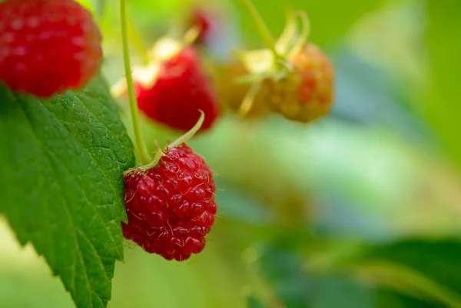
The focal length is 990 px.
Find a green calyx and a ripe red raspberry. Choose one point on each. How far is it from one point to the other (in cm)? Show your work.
Green calyx: pixel (174, 143), depth ≈ 18.4 cm
Ripe red raspberry: pixel (170, 204), depth ≈ 17.7 cm
Difference in the image plane ≈ 1.1 cm
Depth difference = 18.4 - 17.7 = 0.7 cm
Straight-line distance = sqrt(difference in the image plane^2 + depth difference^2) = sqrt(1.1^2 + 0.7^2) = 1.3 cm
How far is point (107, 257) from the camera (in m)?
0.168
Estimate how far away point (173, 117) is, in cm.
22.6
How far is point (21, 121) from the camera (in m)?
0.156
